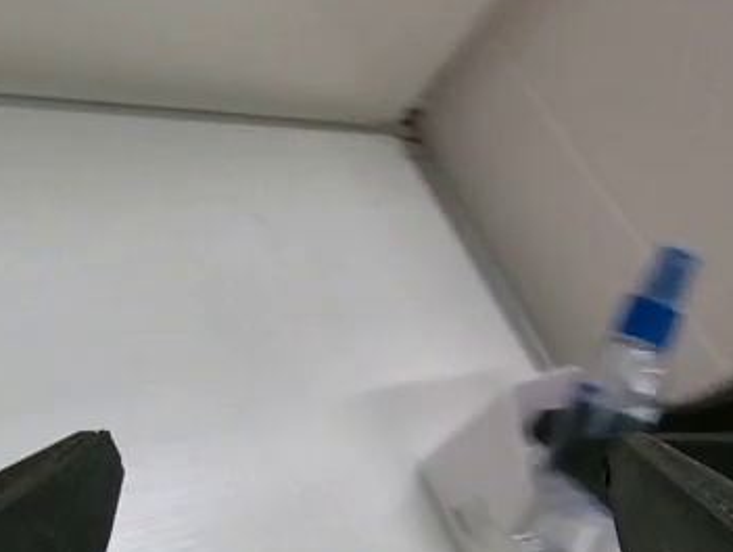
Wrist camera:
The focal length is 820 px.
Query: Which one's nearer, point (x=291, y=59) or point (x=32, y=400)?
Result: point (x=32, y=400)
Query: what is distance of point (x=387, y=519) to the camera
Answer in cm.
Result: 64.2
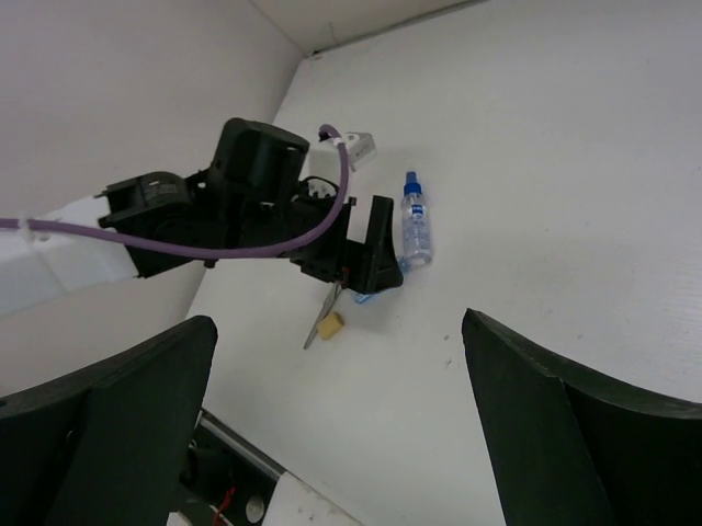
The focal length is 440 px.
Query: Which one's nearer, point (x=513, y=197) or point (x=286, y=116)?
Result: point (x=513, y=197)
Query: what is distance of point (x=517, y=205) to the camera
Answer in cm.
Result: 46.2
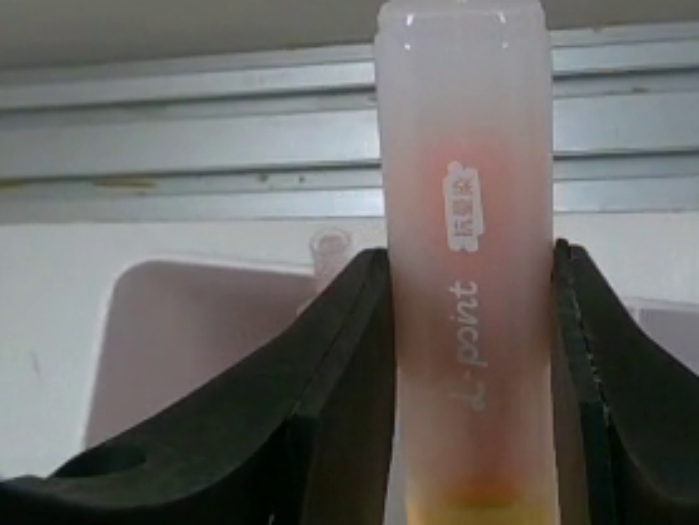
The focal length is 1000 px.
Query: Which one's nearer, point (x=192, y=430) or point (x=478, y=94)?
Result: point (x=192, y=430)
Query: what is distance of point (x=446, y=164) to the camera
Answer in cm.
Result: 13.1
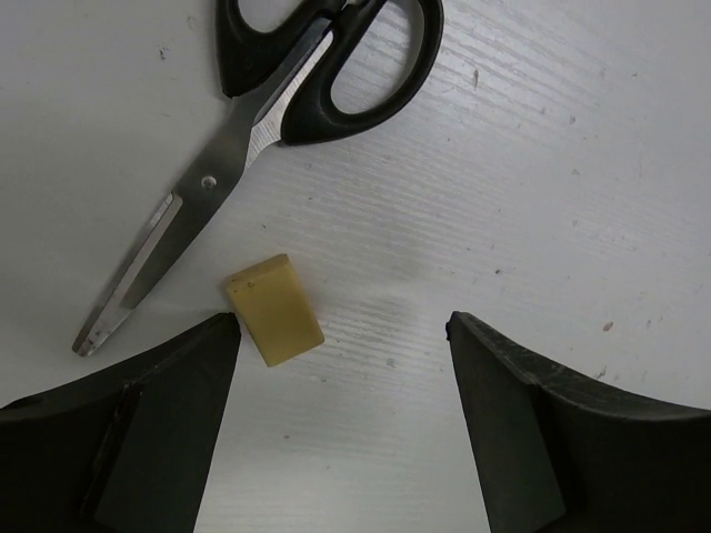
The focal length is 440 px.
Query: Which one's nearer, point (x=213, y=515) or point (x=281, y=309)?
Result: point (x=281, y=309)
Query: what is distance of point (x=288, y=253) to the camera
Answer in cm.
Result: 14.9
